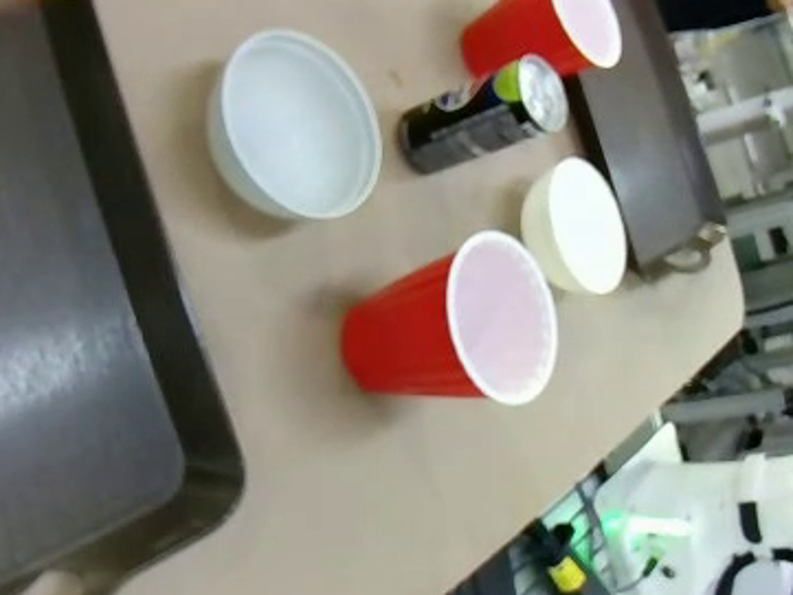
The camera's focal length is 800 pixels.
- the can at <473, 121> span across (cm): 4.7
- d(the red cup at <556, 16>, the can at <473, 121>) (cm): 13.2
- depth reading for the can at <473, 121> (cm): 50.5
